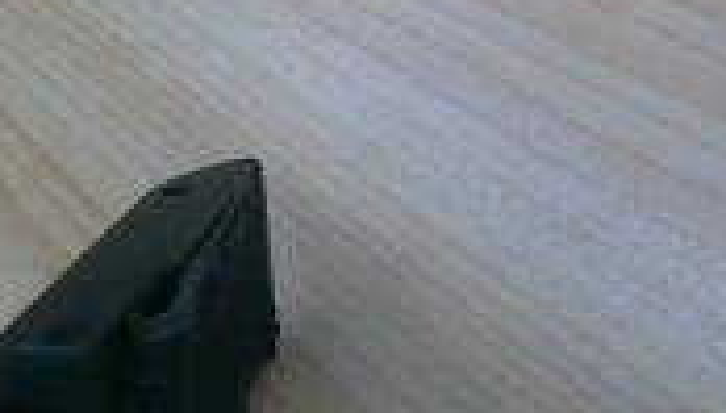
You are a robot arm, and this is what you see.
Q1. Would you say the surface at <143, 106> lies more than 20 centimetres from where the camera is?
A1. nope

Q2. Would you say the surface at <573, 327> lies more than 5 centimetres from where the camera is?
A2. yep

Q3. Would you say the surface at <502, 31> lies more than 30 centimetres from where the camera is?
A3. nope

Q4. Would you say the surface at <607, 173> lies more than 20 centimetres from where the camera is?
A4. nope

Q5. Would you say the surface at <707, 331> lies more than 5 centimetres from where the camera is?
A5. yep

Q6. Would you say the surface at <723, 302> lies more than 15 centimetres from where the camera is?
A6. nope

